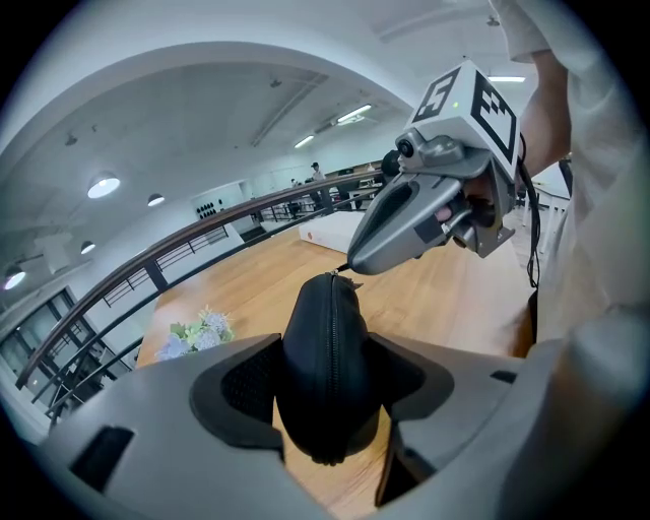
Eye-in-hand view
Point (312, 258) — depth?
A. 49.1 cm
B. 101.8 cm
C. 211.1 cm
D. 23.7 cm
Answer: A.
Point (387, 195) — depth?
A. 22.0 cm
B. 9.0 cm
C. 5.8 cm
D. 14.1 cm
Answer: D.
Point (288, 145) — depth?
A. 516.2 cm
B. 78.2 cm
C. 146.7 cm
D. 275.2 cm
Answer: A.
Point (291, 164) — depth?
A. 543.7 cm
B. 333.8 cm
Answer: A.
